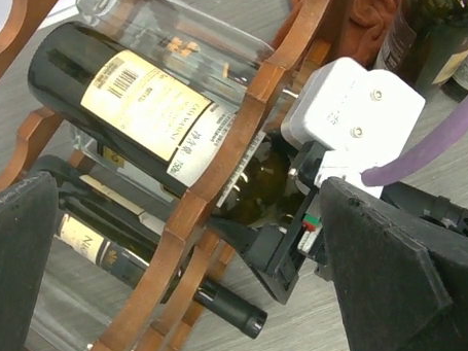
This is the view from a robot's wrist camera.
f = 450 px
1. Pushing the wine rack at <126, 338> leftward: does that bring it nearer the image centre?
No
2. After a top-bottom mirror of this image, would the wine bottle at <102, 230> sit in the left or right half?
Left
